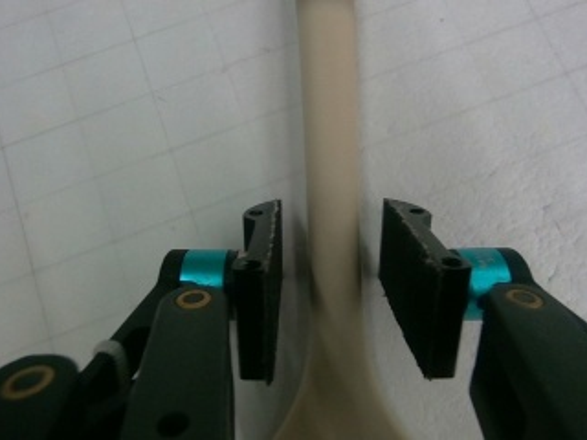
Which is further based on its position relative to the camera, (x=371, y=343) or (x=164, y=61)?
(x=164, y=61)

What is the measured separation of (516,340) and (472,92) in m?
0.085

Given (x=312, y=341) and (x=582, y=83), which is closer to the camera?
(x=312, y=341)

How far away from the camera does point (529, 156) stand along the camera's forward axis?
0.371ft

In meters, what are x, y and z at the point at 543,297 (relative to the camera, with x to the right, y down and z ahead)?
(0.040, 0.012, 0.064)

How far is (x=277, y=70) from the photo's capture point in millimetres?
120

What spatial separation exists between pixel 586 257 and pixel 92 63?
0.154 meters

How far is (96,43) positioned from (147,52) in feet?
0.055

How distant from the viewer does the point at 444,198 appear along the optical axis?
11.2cm

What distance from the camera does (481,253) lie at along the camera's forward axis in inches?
2.86

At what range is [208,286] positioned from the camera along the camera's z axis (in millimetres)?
69

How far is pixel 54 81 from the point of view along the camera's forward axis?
0.397ft

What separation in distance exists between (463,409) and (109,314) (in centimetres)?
9.7

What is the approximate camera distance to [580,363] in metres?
0.051

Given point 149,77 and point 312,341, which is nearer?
point 312,341

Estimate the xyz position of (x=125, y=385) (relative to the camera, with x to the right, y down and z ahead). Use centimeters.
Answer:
(-2.6, 2.6, 6.2)

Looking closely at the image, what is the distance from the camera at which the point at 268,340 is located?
0.239 feet

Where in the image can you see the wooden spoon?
(331, 173)
